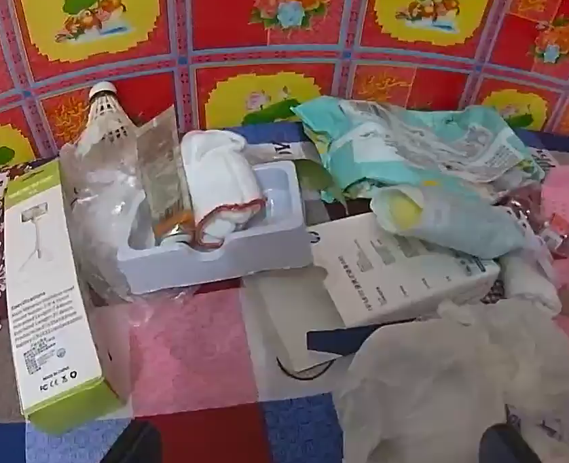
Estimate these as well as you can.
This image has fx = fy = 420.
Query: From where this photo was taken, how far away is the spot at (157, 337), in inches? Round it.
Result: Estimated at 9 inches.
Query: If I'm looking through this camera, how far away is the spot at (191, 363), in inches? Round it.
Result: Depth: 9 inches.
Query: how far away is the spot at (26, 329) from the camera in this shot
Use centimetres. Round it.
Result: The spot at (26, 329) sits about 19 centimetres away.
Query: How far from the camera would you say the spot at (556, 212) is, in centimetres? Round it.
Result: 31 centimetres or so.
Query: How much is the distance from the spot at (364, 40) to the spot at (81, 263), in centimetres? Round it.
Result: Around 29 centimetres, point to point.
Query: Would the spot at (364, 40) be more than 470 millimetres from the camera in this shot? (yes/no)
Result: no
